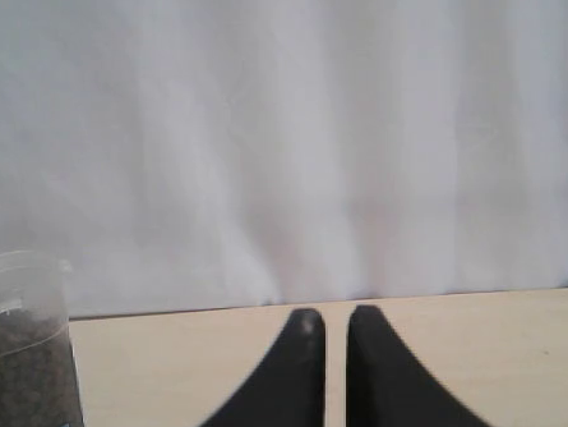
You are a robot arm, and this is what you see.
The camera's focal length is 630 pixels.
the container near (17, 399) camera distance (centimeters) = 41.3
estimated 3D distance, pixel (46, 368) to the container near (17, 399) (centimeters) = 2.5
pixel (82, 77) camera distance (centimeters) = 65.0
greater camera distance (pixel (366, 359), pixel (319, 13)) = pixel (319, 13)
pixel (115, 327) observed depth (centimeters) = 71.6
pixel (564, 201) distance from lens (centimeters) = 68.4
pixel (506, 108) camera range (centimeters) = 65.1
